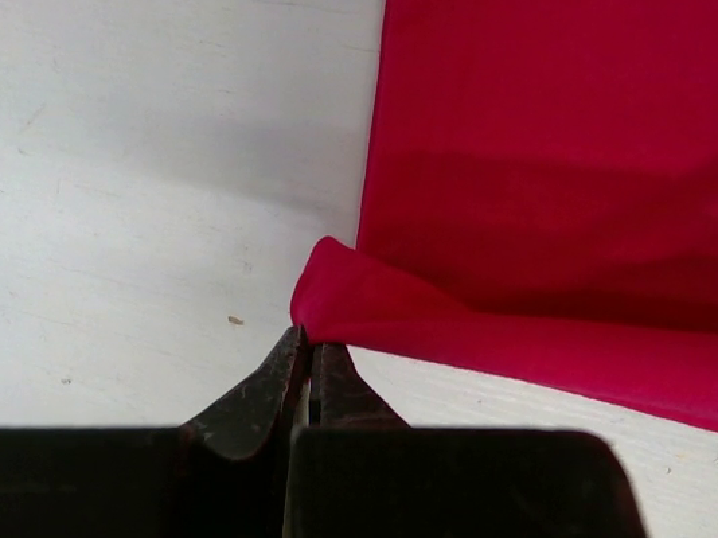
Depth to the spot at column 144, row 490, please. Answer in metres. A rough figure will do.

It's roughly 0.03 m from the lens.

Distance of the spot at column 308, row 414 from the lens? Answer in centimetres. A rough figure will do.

9 cm or so.

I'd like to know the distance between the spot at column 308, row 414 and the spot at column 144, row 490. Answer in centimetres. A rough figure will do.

Roughly 6 cm in a straight line.

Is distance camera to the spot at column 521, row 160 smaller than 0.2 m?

yes

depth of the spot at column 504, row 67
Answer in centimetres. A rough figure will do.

Looks like 15 cm.

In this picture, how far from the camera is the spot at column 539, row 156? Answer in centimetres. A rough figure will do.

It's roughly 16 cm from the lens.

